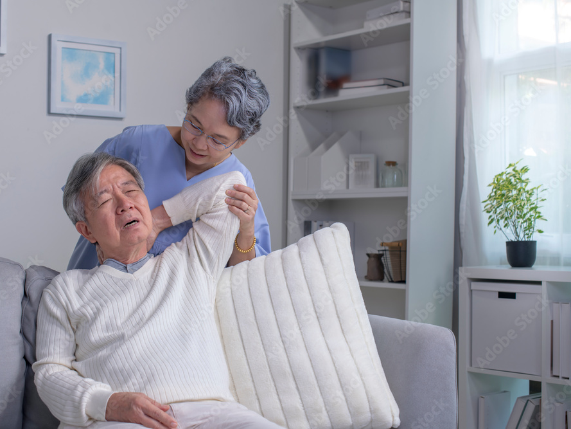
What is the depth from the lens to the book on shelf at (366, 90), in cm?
312.1
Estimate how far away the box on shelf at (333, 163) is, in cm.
327.1
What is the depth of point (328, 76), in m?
3.385
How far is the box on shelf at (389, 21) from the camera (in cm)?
298.2
